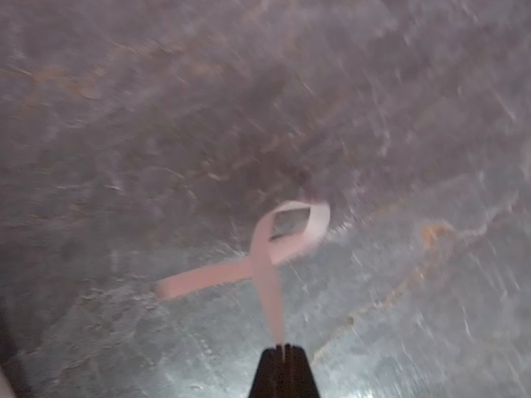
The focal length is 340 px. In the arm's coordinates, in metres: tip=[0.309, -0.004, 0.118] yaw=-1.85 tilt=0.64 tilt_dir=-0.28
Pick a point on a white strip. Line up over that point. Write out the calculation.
White strip: pixel (262, 255)
Where the gripper would land: (280, 299)
Error right in the picture ≈ -0.011 m
Error up in the picture ≈ 0.024 m
Picture right, in the arm's axes = (cos(yaw), sin(yaw)) = (cos(-1.85), sin(-1.85)) = (-0.276, -0.961)
Picture up, in the arm's axes = (-sin(yaw), cos(yaw)) = (0.961, -0.276)
Move = error right * picture right + error up * picture up = -0.011 * (-0.276, -0.961) + 0.024 * (0.961, -0.276) = (0.026, 0.004) m
New position = tip + move = (0.309, -0.004) + (0.026, 0.004) = (0.335, 0.000) m
Distance to move = sqrt(0.026^2 + 0.004^2) = 0.026 m
Lined up already (within 0.02 m)? 0.026 >= 0.02, so no
